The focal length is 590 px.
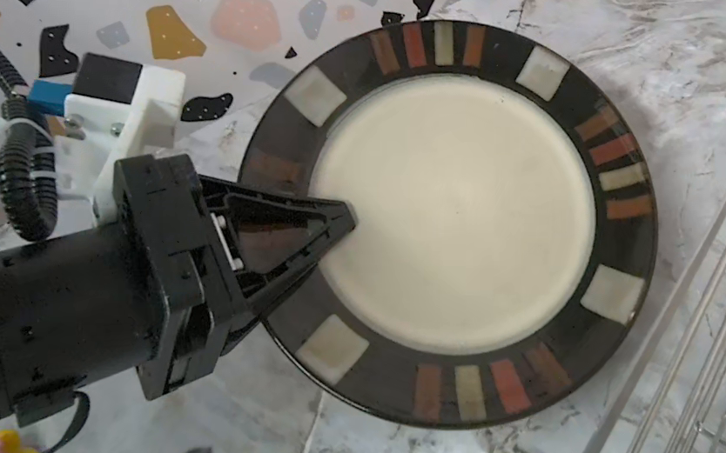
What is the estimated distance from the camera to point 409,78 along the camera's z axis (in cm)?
36.7

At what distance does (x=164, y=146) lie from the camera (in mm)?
325

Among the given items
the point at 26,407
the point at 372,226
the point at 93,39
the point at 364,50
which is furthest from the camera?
the point at 93,39

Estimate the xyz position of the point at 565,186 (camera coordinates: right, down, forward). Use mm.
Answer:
(121, -22, 334)

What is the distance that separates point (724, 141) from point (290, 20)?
1.356 feet

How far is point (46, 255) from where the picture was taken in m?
0.26

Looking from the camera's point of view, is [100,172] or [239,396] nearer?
[100,172]

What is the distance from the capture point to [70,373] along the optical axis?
0.26 metres

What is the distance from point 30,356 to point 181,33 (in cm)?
37.5

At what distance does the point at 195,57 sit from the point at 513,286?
1.287ft

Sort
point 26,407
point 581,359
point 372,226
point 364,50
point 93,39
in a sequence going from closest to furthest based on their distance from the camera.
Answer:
1. point 26,407
2. point 581,359
3. point 372,226
4. point 364,50
5. point 93,39

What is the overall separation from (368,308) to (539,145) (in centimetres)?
13.6

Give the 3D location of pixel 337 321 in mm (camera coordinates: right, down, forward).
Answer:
(-9, 43, 313)

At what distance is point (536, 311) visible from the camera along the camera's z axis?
0.31m

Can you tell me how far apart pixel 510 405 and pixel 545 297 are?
0.06m

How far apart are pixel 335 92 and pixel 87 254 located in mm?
155

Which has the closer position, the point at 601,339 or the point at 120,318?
the point at 120,318

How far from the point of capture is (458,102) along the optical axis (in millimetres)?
362

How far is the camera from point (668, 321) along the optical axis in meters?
0.30

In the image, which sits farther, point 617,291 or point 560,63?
point 560,63

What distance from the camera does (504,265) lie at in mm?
322

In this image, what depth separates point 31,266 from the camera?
25.6cm

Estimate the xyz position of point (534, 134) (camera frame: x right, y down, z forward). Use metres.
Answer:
(0.107, -0.054, 0.350)
